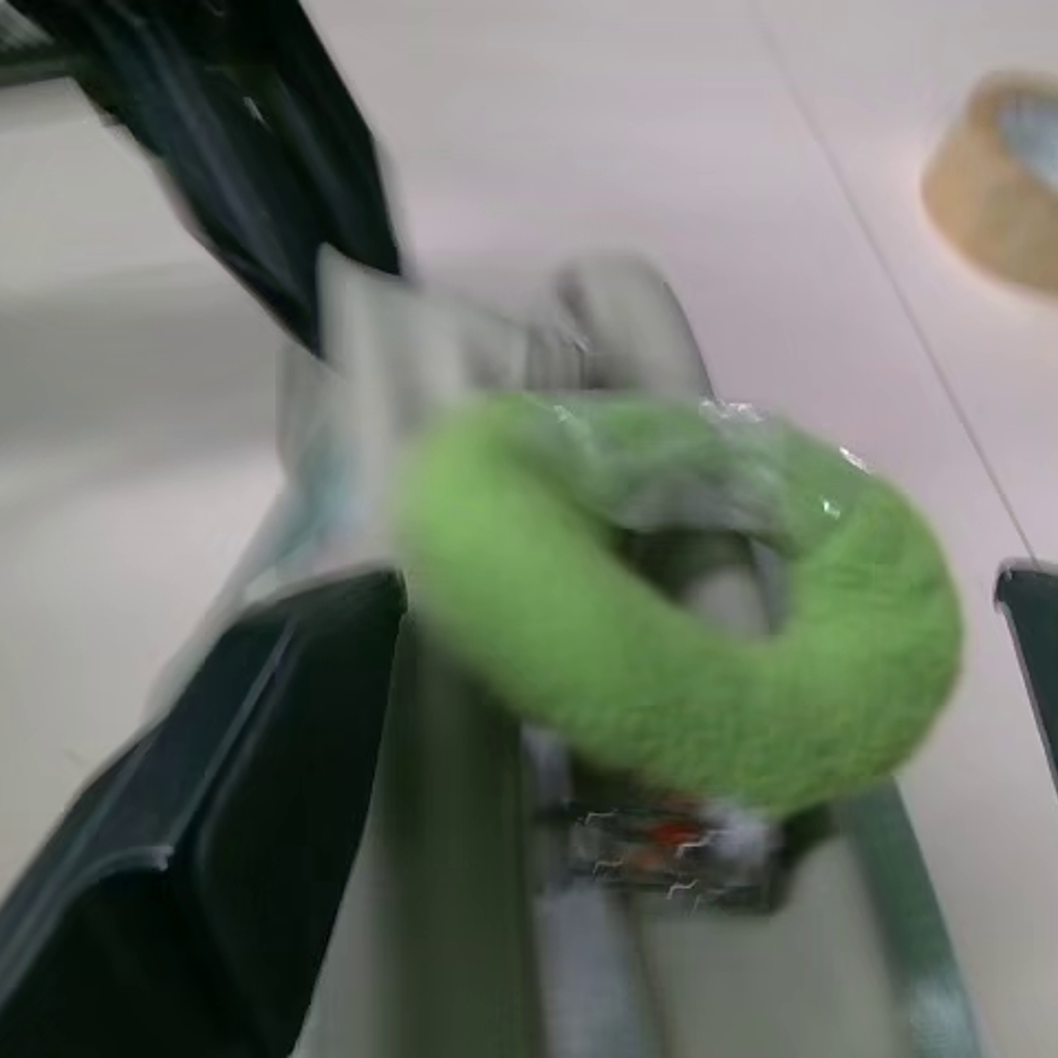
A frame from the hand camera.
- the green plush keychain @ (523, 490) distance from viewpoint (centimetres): 9.5
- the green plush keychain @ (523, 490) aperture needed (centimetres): 6.6
